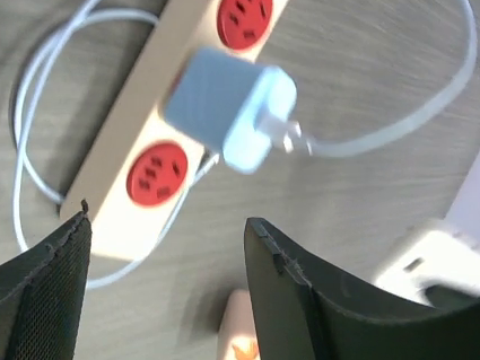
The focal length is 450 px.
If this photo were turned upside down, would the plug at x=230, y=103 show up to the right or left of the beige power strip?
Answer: left
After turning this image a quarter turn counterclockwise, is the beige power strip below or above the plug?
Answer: below
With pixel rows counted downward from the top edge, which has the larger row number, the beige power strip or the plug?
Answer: the beige power strip
